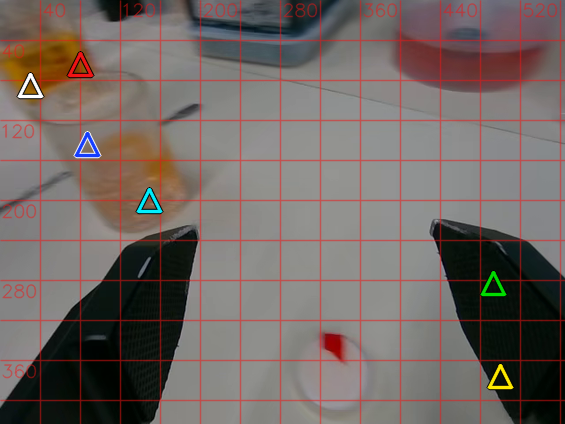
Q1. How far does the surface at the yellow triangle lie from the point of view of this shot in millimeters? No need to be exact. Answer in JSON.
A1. {"value_mm": 72}

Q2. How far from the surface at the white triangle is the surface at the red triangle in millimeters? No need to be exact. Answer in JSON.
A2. {"value_mm": 54}

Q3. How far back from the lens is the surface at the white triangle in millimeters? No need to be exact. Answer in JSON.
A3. {"value_mm": 348}

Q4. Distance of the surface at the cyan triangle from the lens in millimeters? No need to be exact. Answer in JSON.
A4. {"value_mm": 248}

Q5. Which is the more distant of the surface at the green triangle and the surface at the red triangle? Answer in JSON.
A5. {"value": "surface at the red triangle"}

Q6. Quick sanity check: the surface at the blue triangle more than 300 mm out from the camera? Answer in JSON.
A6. {"value": false}

